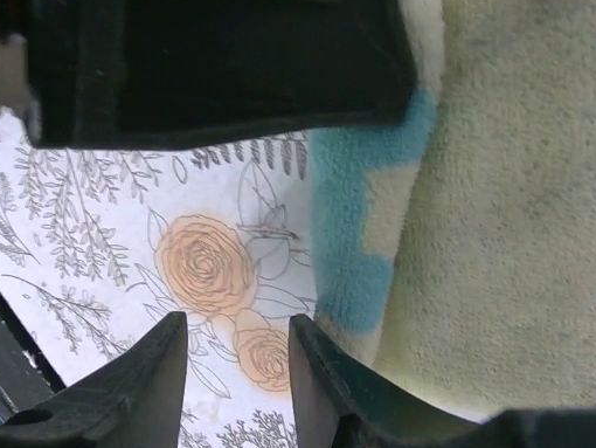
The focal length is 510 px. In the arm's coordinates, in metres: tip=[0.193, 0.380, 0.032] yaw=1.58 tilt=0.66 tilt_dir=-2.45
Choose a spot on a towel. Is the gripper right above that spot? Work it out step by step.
Towel: pixel (560, 302)
Where the gripper would land: (275, 283)
Gap right in the image ≈ 0.081 m
Gap up in the image ≈ 0.017 m, ignoring height (the point only appears below the landing spot because of the viewpoint)
Image right, in the arm's axes = (cos(yaw), sin(yaw)) = (cos(1.58), sin(1.58)) = (-0.009, 1.000)
Image up, in the arm's axes = (-sin(yaw), cos(yaw)) = (-1.000, -0.009)
Move = gap right × image right + gap up × image up = 0.081 × (-0.009, 1.000) + 0.017 × (-1.000, -0.009) = (-0.018, 0.081) m
Goal = tip + move = (0.193, 0.380) + (-0.018, 0.081) = (0.175, 0.461) m
Distance to move = √((-0.018)² + 0.081²) = 0.083 m
Lined up (within 0.02 m)? 0.083 ≥ 0.02, so no
